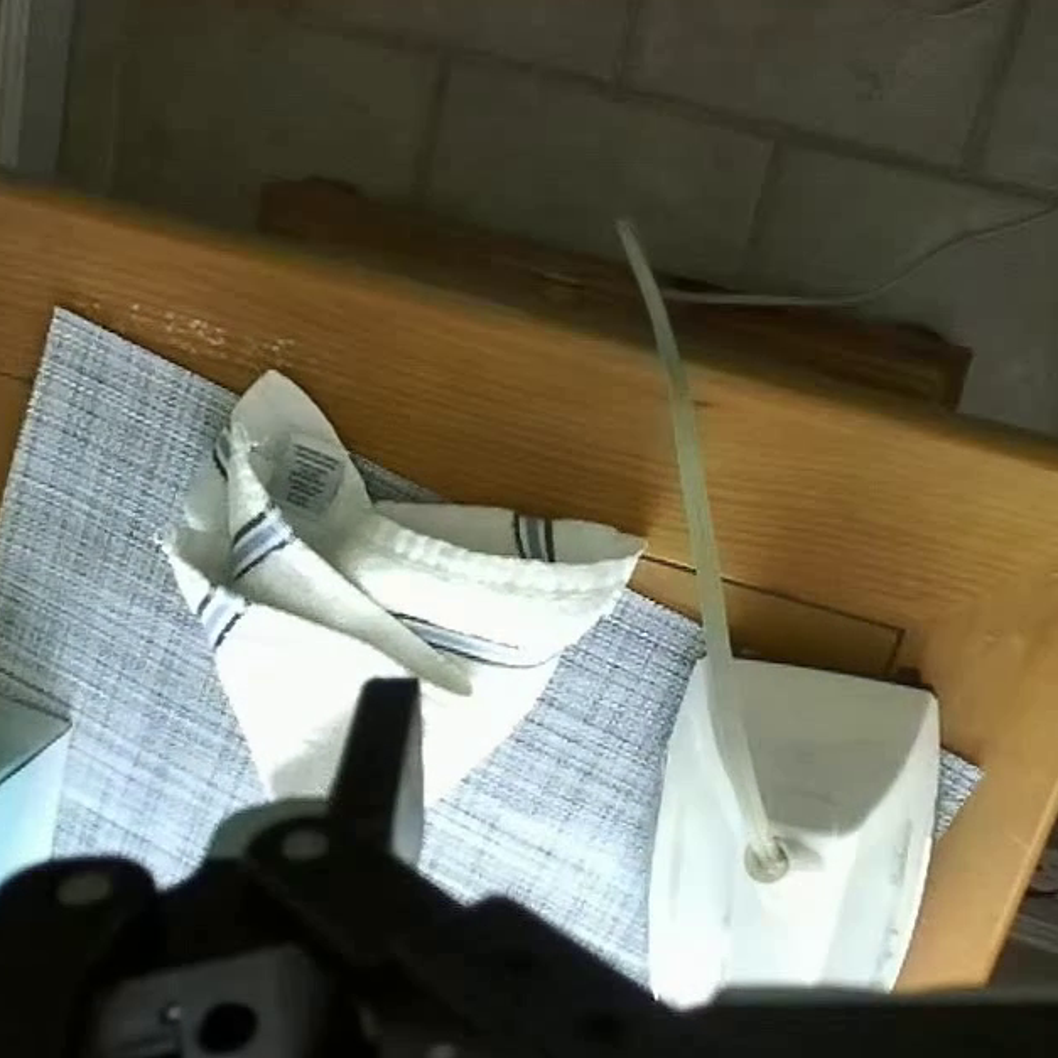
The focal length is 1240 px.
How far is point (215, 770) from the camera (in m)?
0.60
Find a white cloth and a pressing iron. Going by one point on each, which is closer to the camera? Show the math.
White cloth: at (350, 589), depth ≈ 49.1 cm
Pressing iron: at (798, 787), depth ≈ 41.2 cm
Depths: 41.2 < 49.1
Closer to the camera: pressing iron
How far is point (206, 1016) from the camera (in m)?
0.11
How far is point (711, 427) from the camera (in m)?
0.49
